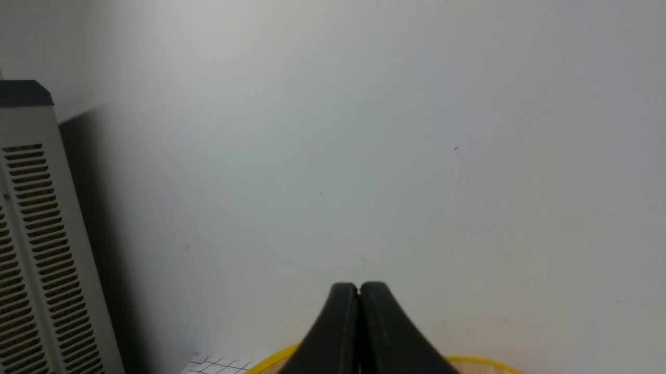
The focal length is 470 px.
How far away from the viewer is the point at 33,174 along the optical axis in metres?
0.465

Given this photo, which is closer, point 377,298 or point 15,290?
point 377,298

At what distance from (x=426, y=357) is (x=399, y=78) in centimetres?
29.0

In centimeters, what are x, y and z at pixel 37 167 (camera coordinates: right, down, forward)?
(-30.3, -2.8, 47.0)

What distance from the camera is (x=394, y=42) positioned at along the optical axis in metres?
0.340

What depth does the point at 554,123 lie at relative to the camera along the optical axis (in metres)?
0.310

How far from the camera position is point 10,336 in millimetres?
444

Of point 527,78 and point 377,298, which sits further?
point 527,78

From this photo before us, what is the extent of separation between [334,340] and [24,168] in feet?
1.588

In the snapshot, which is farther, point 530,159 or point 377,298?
point 530,159

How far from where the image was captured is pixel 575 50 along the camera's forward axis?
0.294 metres

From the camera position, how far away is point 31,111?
0.470 meters

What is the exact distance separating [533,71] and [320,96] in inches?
6.22

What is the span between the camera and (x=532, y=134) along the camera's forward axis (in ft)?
1.040

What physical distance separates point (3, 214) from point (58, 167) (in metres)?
0.075

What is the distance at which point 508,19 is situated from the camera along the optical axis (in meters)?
0.306

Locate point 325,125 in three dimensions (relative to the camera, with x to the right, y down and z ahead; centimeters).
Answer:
(-1.4, -5.7, 38.3)
